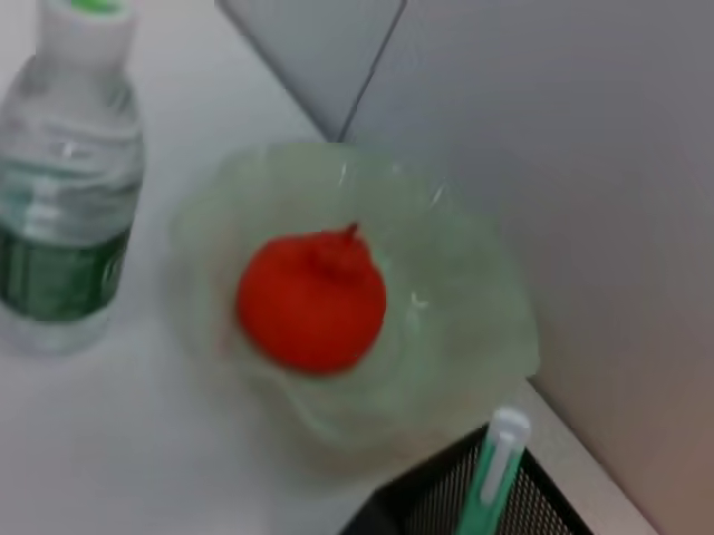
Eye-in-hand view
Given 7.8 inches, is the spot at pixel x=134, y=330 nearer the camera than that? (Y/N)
N
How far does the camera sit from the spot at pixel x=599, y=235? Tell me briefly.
Close to 15.7 inches.
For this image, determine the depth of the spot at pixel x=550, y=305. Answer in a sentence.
I'd estimate 17.1 inches.
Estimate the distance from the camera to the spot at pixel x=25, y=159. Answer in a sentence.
It's 10.3 inches away.
